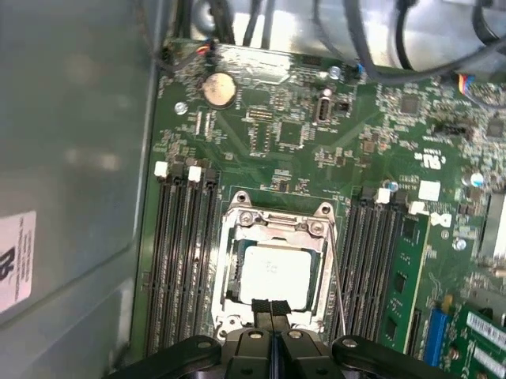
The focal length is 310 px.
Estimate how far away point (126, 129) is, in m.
0.172
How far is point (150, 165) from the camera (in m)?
0.207
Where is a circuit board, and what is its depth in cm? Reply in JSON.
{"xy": [292, 132], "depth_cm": 20.5}
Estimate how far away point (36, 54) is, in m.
0.096
